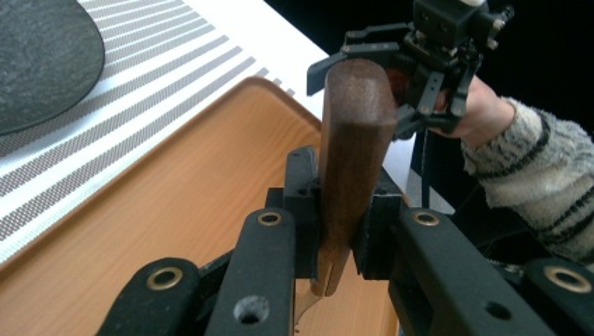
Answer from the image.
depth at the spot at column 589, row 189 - 302mm
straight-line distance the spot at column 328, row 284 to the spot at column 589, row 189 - 341mm
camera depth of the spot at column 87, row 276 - 185mm
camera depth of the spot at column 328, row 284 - 110mm
